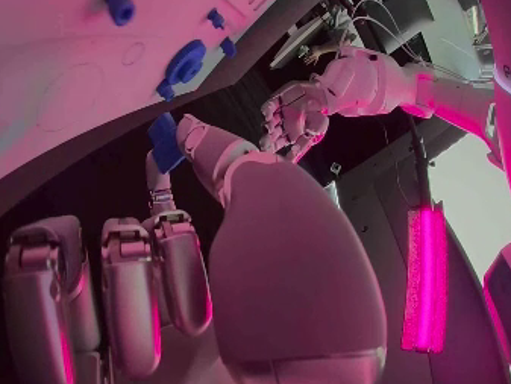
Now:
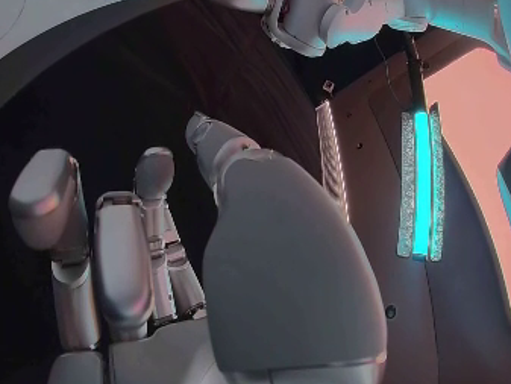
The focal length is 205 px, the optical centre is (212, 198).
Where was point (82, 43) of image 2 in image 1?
[130, 131]
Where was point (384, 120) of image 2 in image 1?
[389, 204]
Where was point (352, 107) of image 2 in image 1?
[358, 189]
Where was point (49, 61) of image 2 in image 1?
[99, 146]
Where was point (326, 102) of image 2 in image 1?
[333, 183]
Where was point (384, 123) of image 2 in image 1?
[389, 207]
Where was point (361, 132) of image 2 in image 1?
[366, 216]
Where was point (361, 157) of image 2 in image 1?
[366, 241]
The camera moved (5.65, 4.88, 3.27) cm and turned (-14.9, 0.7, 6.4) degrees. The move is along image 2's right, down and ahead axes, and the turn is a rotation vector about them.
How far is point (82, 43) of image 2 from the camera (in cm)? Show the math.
Same point in image 1: (130, 131)
Lens distortion: too large to triangulate
Estimated depth ≈ 26.6 cm
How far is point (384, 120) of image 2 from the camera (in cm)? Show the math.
Same point in image 1: (389, 204)
Lens distortion: too large to triangulate
Estimated depth ≈ 162.1 cm
